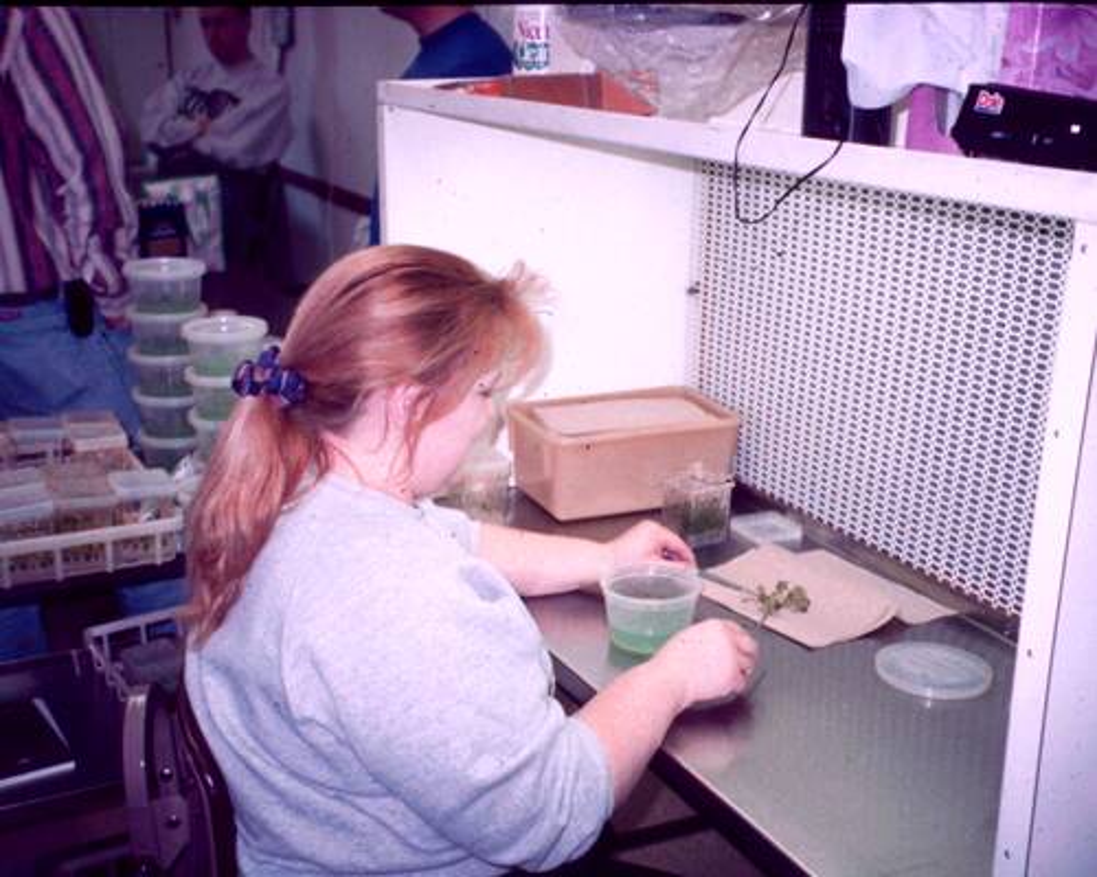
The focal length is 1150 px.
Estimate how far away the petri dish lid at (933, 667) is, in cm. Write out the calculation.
Endpoints: (875, 670), (993, 670)
Actual span ≈ 13.3 cm
Span in the image = 993 − 875 = 118 px
Distance from the camera = focal length × actual span ÷ span in the image = 1150 × 13.3 ÷ 118 = 129.6 cm
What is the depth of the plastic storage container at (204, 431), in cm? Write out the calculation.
Endpoints: (218, 419), (203, 461)
Actual span ≈ 9.7 cm
Span in the image = √((218 − 203)² + (461 − 419)²) = 45 px
Distance from the camera = focal length × actual span ÷ span in the image = 1150 × 9.7 ÷ 45 = 247.9 cm
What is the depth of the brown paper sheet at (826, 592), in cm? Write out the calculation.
Endpoints: (730, 559), (877, 629)
Actual span ≈ 20.8 cm
Span in the image = √((877 − 730)² + (629 − 559)²) = 163 px
Distance from the camera = focal length × actual span ÷ span in the image = 1150 × 20.8 ÷ 163 = 146.7 cm
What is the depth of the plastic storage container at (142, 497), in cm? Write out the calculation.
Endpoints: (109, 485), (175, 485)
Actual span ≈ 12.2 cm
Span in the image = 175 − 109 = 66 px
Distance from the camera = focal length × actual span ÷ span in the image = 1150 × 12.2 ÷ 66 = 212.6 cm
